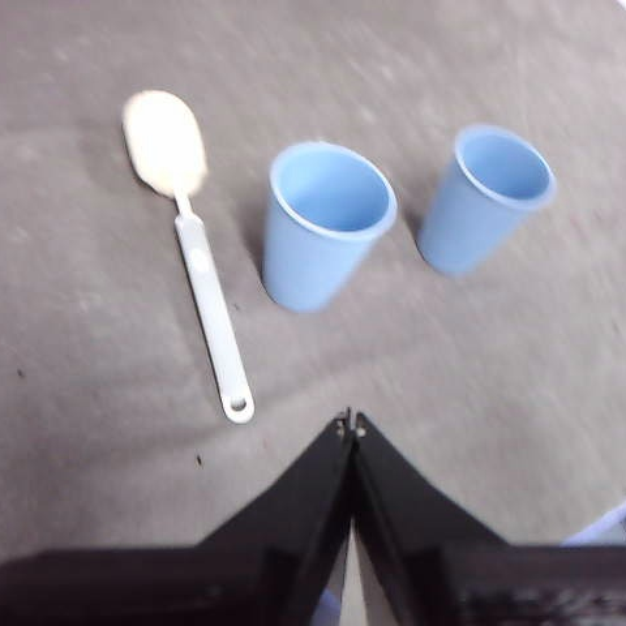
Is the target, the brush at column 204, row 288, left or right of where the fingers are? left
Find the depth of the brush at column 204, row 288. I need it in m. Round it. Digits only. 0.43
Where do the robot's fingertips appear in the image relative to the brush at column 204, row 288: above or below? below
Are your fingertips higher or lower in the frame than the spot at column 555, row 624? higher
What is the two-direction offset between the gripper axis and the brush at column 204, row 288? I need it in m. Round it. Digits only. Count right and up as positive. (-0.11, -0.06)
